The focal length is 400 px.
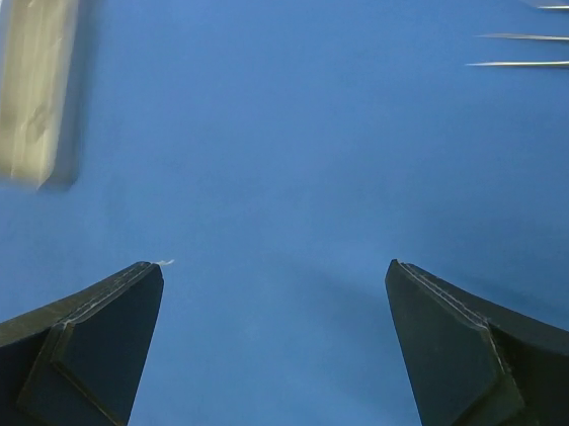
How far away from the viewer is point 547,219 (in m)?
0.234

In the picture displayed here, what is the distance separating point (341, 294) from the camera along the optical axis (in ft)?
0.905

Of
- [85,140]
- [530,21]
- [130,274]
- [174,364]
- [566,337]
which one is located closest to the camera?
[566,337]

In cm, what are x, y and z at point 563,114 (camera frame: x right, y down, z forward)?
(16.2, -5.7, 23.4)

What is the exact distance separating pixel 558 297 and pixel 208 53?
0.300m

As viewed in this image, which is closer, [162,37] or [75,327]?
[75,327]

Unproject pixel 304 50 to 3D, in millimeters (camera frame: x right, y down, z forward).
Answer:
(15, -121, 295)

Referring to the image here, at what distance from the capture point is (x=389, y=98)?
0.271 m

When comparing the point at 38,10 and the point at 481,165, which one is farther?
the point at 38,10

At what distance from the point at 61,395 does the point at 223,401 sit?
0.249m

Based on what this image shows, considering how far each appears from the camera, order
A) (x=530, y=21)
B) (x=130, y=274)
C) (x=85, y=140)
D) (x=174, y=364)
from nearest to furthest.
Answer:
(x=130, y=274) < (x=530, y=21) < (x=174, y=364) < (x=85, y=140)

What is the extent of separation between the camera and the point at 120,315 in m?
0.112

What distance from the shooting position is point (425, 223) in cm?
25.9

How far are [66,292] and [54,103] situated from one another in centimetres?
18.7

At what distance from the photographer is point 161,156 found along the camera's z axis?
13.31 inches

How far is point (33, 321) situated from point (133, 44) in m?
0.332

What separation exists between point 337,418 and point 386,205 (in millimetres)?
149

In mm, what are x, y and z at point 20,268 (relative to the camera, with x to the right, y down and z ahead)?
(-271, 57, 399)

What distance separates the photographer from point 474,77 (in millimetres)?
252

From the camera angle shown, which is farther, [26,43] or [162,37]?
[26,43]

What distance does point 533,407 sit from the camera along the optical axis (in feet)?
0.220

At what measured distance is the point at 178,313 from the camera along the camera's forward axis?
0.325 m

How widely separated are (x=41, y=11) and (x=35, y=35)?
0.083 feet
